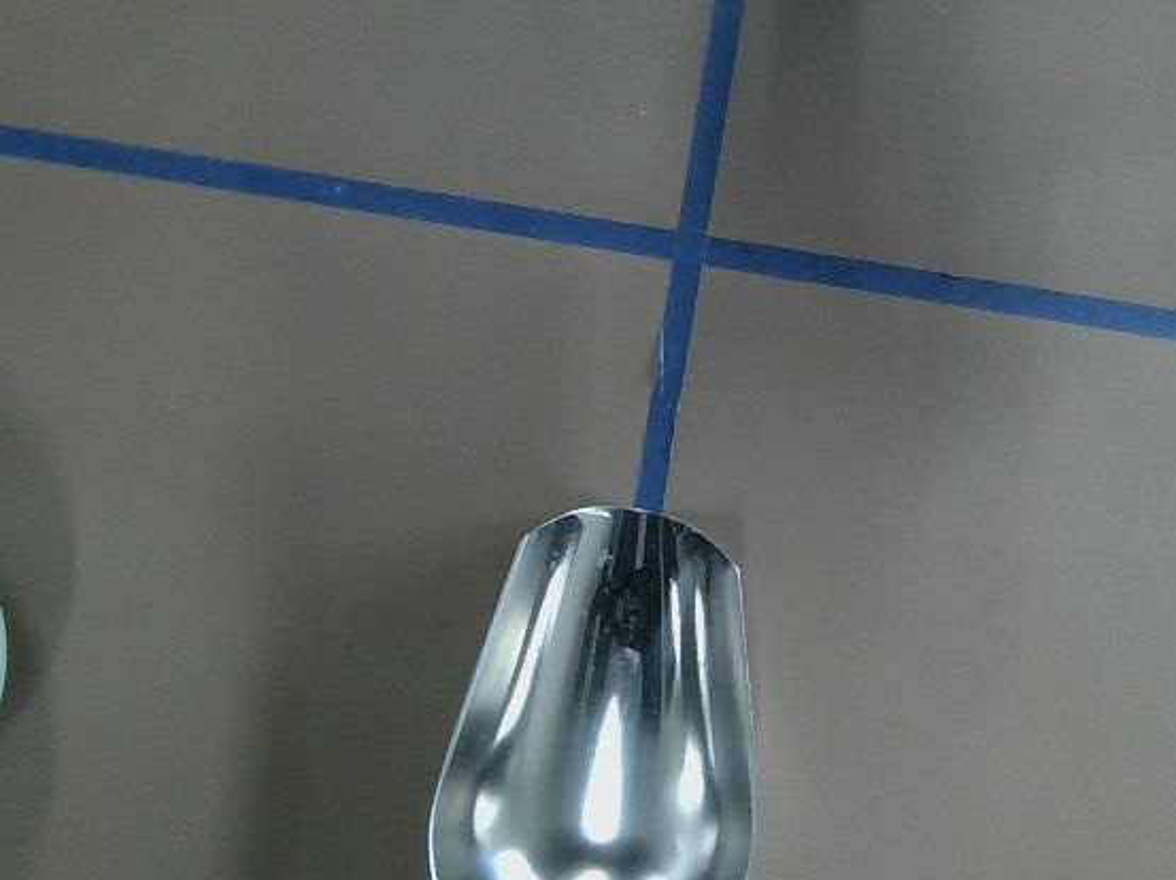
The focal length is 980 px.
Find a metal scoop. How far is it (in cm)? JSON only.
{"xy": [592, 798], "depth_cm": 30.2}
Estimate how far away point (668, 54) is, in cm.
32.5
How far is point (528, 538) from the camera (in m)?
0.315
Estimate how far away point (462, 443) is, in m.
0.328
